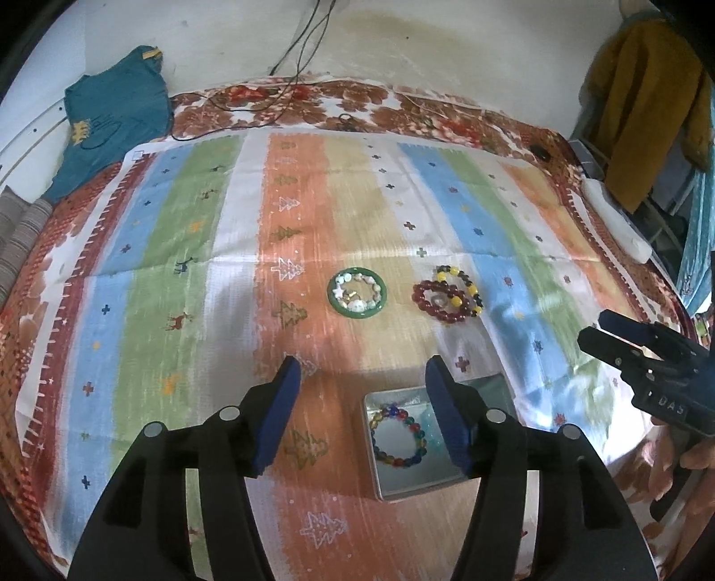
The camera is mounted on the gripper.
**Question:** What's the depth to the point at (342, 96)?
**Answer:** Approx. 70.3 centimetres

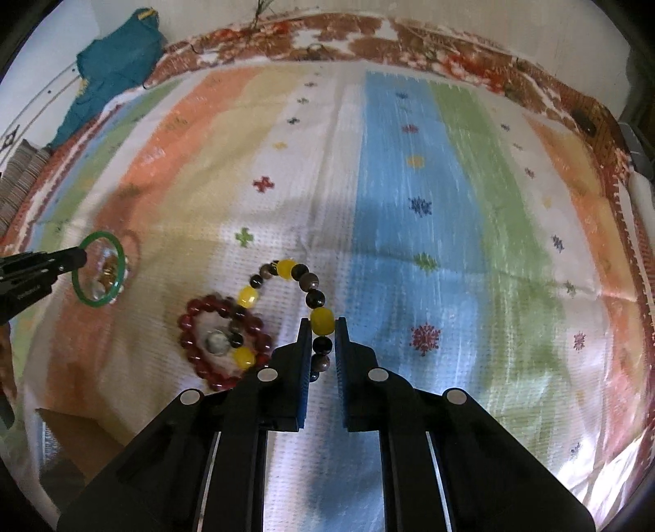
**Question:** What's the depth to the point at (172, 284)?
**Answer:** Approx. 18.0 centimetres

